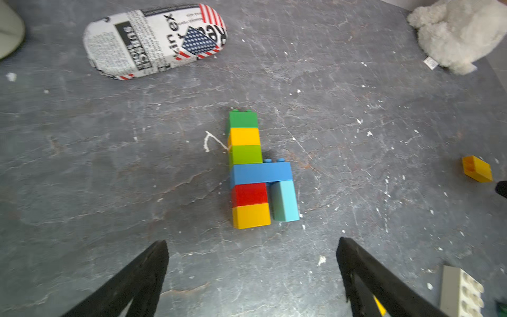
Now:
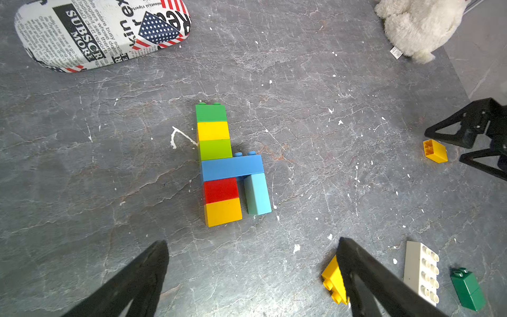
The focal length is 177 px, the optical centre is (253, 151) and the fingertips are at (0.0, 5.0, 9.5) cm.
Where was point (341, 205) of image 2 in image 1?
[369, 220]
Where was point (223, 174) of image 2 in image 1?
[253, 178]
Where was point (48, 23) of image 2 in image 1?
[110, 38]
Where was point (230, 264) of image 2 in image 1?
[255, 269]
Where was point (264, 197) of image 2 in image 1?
[292, 204]
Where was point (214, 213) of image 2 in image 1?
[243, 216]
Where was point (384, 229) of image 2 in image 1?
[418, 250]
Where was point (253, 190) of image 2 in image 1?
[282, 197]
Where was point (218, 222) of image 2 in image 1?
[247, 225]
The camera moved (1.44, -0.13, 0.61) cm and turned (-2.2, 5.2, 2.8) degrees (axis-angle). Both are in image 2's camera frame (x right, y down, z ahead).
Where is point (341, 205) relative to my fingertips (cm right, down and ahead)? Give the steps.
Match in image 1: (369, 220)
Lens distortion: small
Without the rotation = (369, 220) rotated by (2.2, -5.2, -2.8) degrees = (349, 204)
Shift in x = 349 − 341 = 8 px, too small to triangulate
Depth by eye ≈ 24.7 cm
Right of the camera ≈ 12.3 cm
Down from the camera ≈ 7.1 cm
Offset = (right, down, depth) − fingertips = (12.3, 7.1, 24.7) − (0.0, 5.0, 9.5) = (12.3, 2.1, 15.2) cm
Between the fingers? no
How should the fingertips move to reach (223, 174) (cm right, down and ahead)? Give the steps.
Match in image 1: (253, 178)
Lens distortion: small
Without the rotation = (253, 178) rotated by (2.2, -5.2, -2.8) degrees = (238, 172)
Shift in x = 238 − 223 = 15 px
Pixels from centre = 238 − 253 = -15 px
Depth = (focal length × move right − pixels from centre × move ahead) ÷ shift = (177 × 1.44 − (-15) × 0.61) ÷ 15 = (254.88 − (-9.15)) ÷ 15 = 264.03 ÷ 15 = 17.6 cm
Right of the camera ≈ -2.9 cm
Down from the camera ≈ 2.1 cm
Offset = (right, down, depth) − fingertips = (-2.9, 2.1, 17.6) − (0.0, 5.0, 9.5) = (-2.9, -2.9, 8.1) cm
Between the fingers? no
